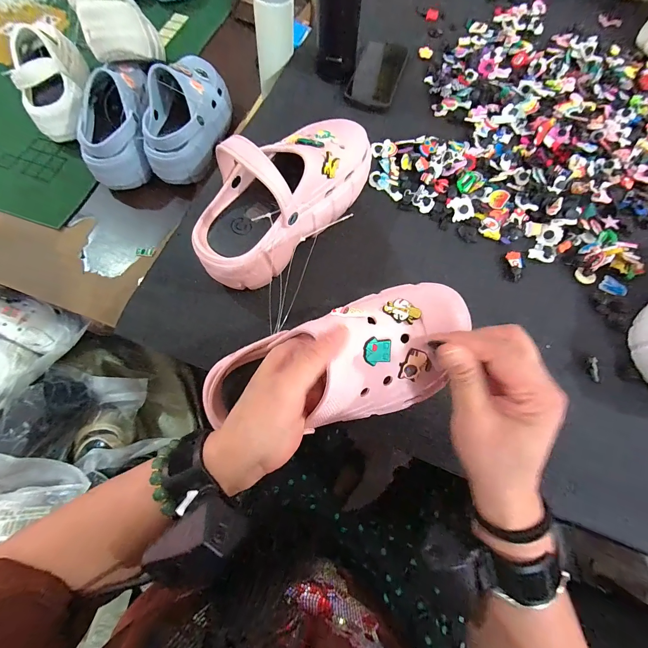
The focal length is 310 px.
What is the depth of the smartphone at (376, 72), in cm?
53.0
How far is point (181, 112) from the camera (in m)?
0.515
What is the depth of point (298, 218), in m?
0.309
